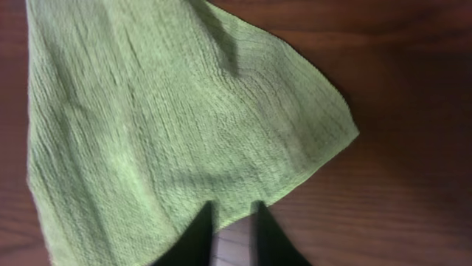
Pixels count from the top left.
Input: What's the along-axis gap between the gripper tips and the cloth at pixel column 187, row 115?
Output: 12.3 cm.
Input: By how much, and which way, is the cloth at pixel column 187, row 115 off to the side of the gripper?
Output: Left 4.1 cm.
